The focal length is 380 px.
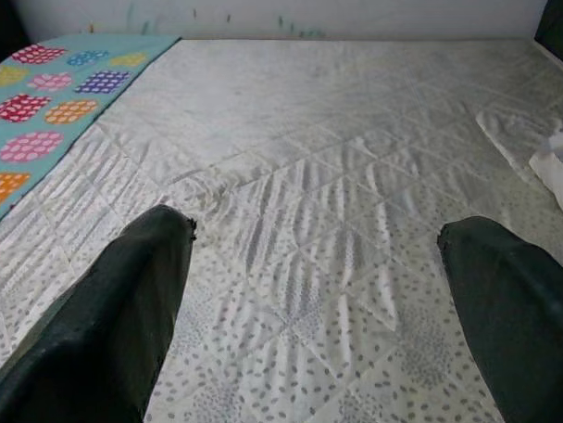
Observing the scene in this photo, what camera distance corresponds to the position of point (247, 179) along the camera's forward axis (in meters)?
0.716

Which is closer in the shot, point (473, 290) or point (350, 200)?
point (473, 290)

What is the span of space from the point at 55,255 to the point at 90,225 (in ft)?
0.236

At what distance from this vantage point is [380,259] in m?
0.558

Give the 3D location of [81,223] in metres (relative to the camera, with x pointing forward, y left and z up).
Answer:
(0.650, 0.343, -0.020)

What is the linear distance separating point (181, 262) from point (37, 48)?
154.9 centimetres

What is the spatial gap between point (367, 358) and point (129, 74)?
1.038 metres

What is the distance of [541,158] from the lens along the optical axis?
0.677m

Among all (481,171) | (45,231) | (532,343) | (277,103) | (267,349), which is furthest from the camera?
(277,103)

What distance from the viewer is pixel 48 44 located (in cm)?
131.7

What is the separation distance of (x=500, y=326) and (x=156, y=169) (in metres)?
0.750

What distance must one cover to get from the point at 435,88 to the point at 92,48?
110.3cm

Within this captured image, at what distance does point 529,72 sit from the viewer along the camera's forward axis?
1008 millimetres

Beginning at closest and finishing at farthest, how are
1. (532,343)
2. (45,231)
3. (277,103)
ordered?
(532,343)
(45,231)
(277,103)

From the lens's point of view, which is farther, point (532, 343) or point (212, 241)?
point (212, 241)

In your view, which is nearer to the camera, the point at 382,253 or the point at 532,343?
the point at 532,343

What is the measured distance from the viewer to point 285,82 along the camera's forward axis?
1.034m

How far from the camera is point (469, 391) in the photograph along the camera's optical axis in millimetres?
414

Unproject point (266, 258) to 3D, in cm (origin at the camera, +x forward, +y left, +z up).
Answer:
(56.8, 2.3, -7.1)

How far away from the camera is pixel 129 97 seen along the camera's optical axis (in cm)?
101.1

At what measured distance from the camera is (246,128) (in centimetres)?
85.9

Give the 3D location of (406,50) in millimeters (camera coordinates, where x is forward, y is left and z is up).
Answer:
(1170, -392, 502)

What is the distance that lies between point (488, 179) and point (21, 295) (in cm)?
79.1
